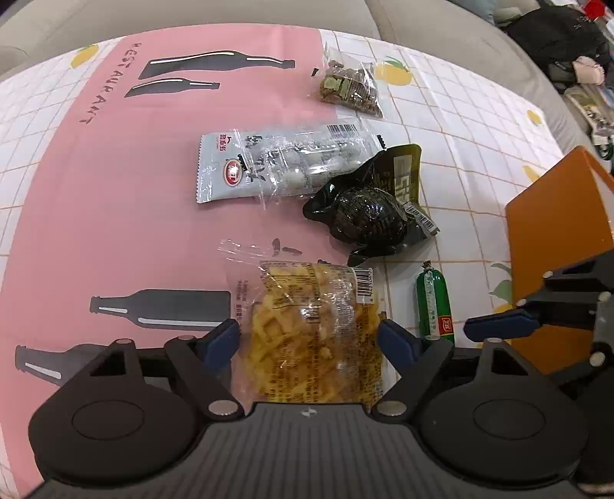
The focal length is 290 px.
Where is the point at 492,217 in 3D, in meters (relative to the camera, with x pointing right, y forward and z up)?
(0.181, 0.238, 0.038)

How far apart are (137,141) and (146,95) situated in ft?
0.224

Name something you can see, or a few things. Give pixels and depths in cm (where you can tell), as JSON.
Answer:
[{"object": "orange box", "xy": [557, 246]}, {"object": "dark green pouch", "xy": [370, 209], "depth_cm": 17.5}, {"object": "white-grey snack packet", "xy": [284, 165], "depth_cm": 19.2}, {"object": "yellow chip bag", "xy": [313, 338], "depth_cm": 12.9}, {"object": "counter", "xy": [96, 184], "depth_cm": 18.0}, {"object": "green sausage", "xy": [434, 307], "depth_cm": 17.0}]

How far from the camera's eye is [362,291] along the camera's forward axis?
144mm

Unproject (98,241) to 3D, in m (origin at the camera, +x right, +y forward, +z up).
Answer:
(-0.151, 0.166, 0.011)

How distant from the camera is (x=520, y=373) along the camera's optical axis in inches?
2.41

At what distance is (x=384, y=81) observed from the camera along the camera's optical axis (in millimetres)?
286

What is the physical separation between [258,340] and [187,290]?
66 mm

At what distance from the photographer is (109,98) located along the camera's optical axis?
8.39 inches

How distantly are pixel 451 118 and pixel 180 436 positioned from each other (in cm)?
37.1

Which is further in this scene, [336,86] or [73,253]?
[336,86]

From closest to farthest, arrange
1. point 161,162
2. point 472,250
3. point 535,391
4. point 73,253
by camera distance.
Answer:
1. point 535,391
2. point 73,253
3. point 161,162
4. point 472,250

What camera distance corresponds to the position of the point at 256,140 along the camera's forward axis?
0.204 meters

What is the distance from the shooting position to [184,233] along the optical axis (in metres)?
0.180

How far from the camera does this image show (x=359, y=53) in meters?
0.304

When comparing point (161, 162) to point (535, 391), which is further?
point (161, 162)

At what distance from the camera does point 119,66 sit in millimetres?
234

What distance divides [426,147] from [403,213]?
11.8 centimetres
